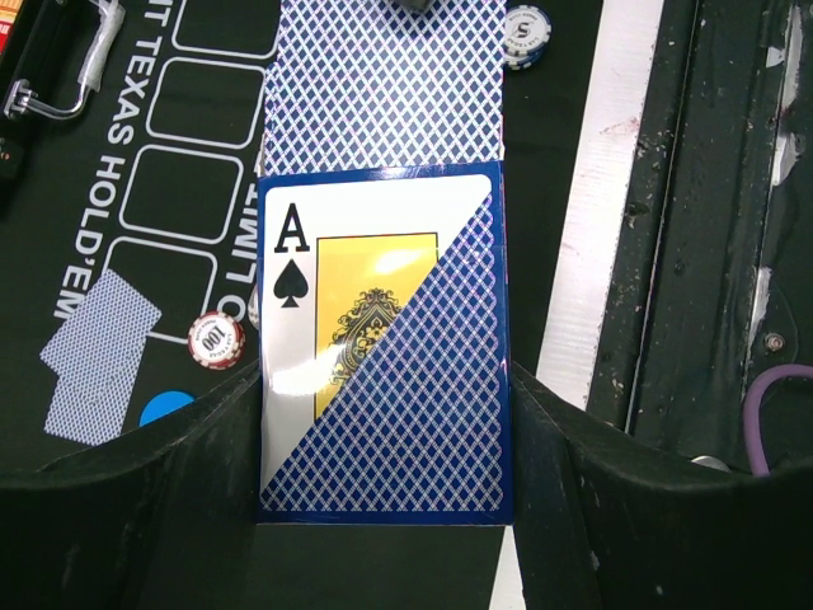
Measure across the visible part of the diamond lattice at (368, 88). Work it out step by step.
Physical size ≈ 6.6 cm
Endpoints: (266, 88), (501, 88)
Size in pixels = 501 - 266 = 235 px
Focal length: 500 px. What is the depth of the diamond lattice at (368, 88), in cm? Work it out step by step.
Distance from the camera = focal length * physical size / size in pixels = 500 * 6.6 / 235 = 14.0 cm
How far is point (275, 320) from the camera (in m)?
0.125
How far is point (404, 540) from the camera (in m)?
0.334
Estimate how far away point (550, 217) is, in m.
0.354
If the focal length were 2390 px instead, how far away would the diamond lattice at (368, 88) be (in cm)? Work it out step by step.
Distance from the camera = focal length * physical size / size in pixels = 2390 * 6.6 / 235 = 67.1 cm
